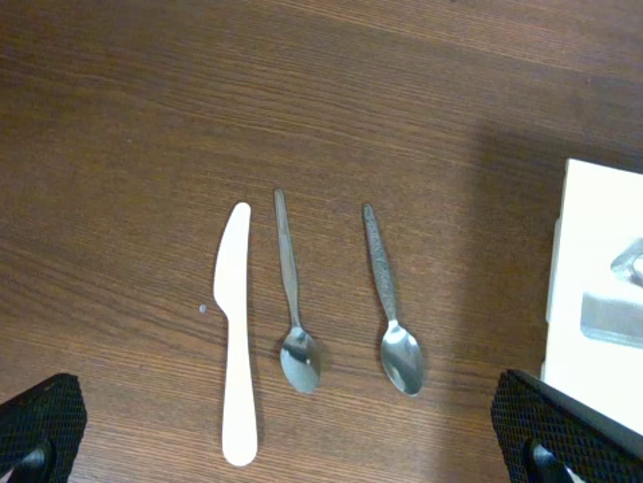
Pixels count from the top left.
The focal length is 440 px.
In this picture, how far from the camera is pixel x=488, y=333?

around 31.4 centimetres

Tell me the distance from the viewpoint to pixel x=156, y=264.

around 29.7 centimetres

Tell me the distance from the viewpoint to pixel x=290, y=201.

around 31.7 centimetres

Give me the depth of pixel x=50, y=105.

around 31.1 centimetres

